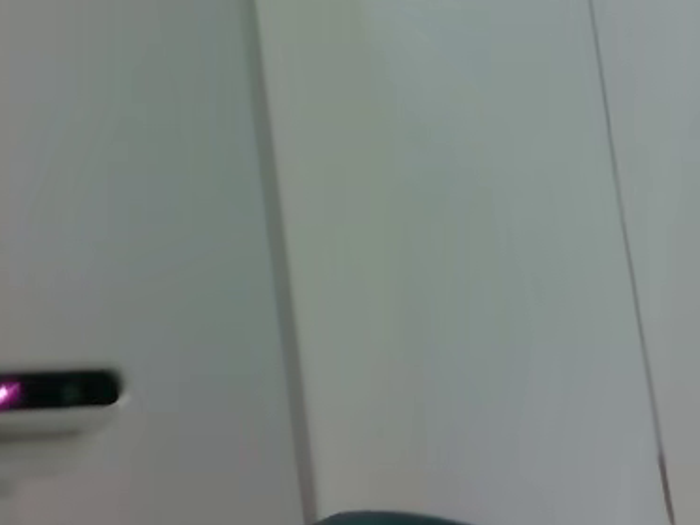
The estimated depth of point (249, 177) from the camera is 152.0 cm.
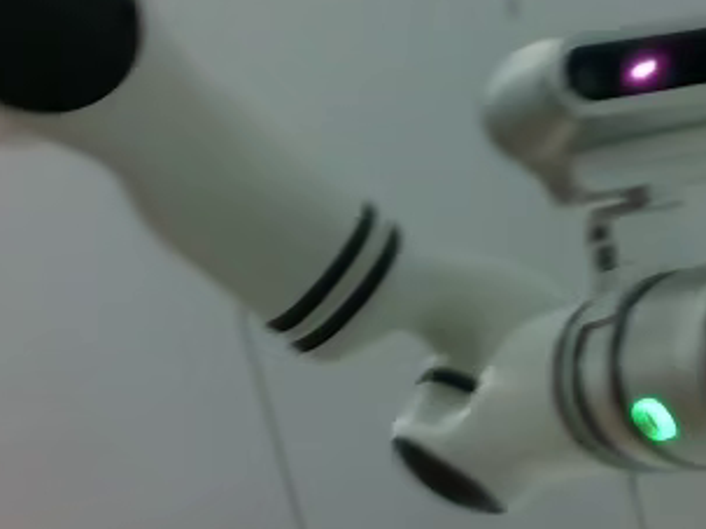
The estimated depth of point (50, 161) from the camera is 152.7 cm.
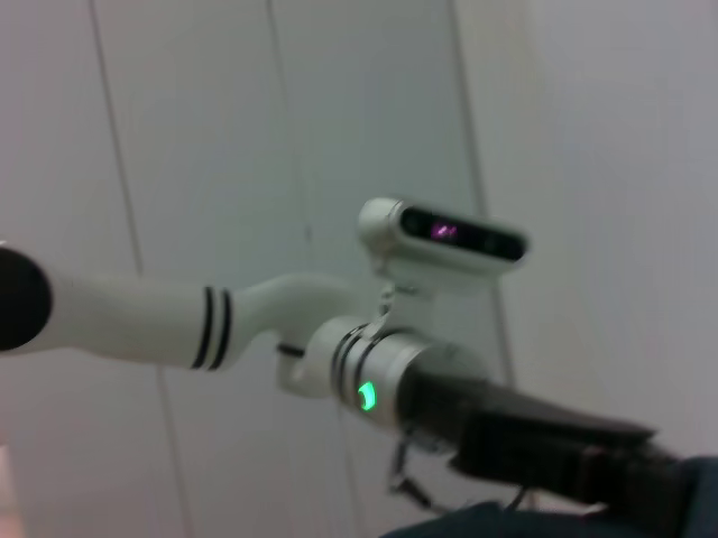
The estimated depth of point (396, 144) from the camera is 139.6 cm.
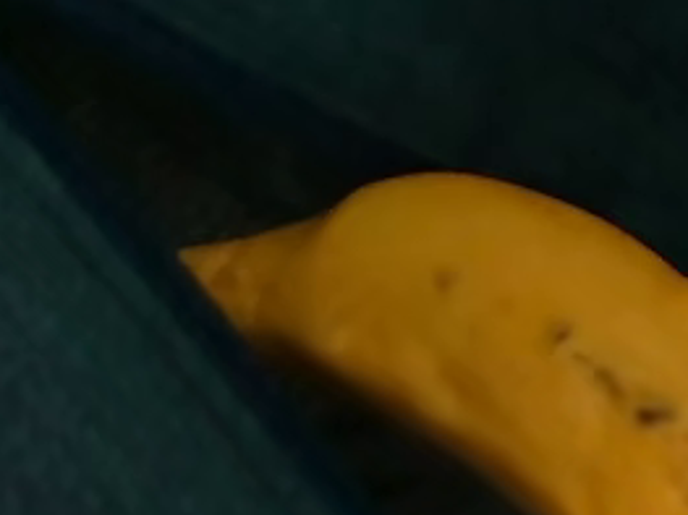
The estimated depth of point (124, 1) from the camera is 21.1 cm.
